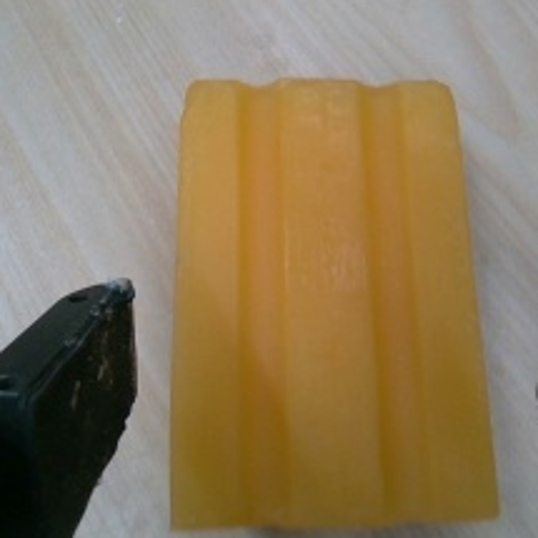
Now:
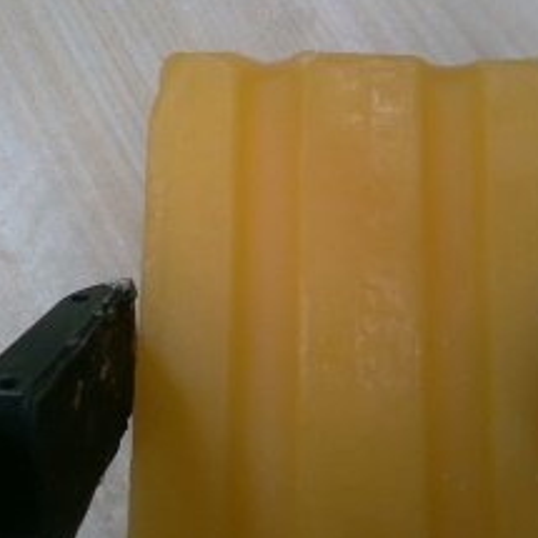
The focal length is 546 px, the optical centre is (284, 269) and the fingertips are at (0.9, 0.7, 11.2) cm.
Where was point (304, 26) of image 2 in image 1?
[280, 70]
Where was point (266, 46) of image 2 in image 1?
[254, 83]
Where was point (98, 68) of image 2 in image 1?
[133, 101]
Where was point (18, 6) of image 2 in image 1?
[74, 59]
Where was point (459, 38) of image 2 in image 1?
[389, 74]
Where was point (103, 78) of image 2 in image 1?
[136, 108]
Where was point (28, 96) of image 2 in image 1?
[82, 122]
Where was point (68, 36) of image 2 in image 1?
[110, 79]
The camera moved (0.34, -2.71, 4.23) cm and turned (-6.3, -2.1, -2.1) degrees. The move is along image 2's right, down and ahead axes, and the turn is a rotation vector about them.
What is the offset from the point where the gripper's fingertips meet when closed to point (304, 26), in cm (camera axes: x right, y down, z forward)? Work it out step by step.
Match in image 1: (280, 70)
Lens distortion: small
Corrected for the turn = (280, 70) rotated by (6.3, 2.1, 2.1) degrees = (309, -1)
Parallax in y = -1 − 26 = -27 px
Pixels from centre = -1 − 269 = -270 px
Depth = (focal length × move down − pixels from centre × move ahead) ÷ parallax = (546 × (-2.71) − (-270) × 4.23) ÷ (-27) = (-1479.66 − (-1142.1)) ÷ (-27) = -337.56 ÷ (-27) = 12.5 cm
Right of the camera = (x − centre x) × depth ÷ focal length = (304 − 284) × 12.5 ÷ 546 = 0.5 cm
Down from the camera = (y − centre y) × depth ÷ focal length = (26 − 269) × 12.5 ÷ 546 = -5.6 cm
Offset = (right, down, depth) − fingertips = (0.5, -5.6, 12.5) − (0.9, 0.7, 11.2) = (-0.4, -6.3, 1.3) cm
Between the fingers? no
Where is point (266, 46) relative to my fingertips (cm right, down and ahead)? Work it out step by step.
Match in image 1: (254, 83)
Lens distortion: small
Corrected for the turn = (254, 83) rotated by (6.3, 2.1, 2.1) degrees = (281, 13)
Parallax in y = 13 − 46 = -33 px
Pixels from centre = 13 − 269 = -256 px
Depth = (focal length × move down − pixels from centre × move ahead) ÷ parallax = (546 × (-2.71) − (-256) × 4.23) ÷ (-33) = (-1479.66 − (-1082.88)) ÷ (-33) = -396.78 ÷ (-33) = 12.0 cm
Right of the camera = (x − centre x) × depth ÷ focal length = (266 − 284) × 12.0 ÷ 546 = -0.4 cm
Down from the camera = (y − centre y) × depth ÷ focal length = (46 − 269) × 12.0 ÷ 546 = -4.9 cm
Offset = (right, down, depth) − fingertips = (-0.4, -4.9, 12.0) − (0.9, 0.7, 11.2) = (-1.3, -5.6, 0.8) cm
Between the fingers? no
